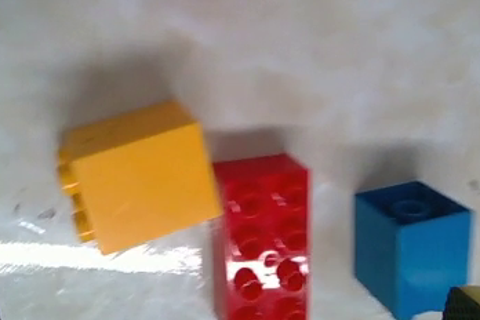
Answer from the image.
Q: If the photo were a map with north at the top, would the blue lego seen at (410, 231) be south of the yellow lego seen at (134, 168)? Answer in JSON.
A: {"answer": "yes"}
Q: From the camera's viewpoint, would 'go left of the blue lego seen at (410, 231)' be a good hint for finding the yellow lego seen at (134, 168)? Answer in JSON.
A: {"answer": "yes"}
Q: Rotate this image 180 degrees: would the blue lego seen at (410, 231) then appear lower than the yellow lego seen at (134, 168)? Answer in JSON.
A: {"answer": "no"}
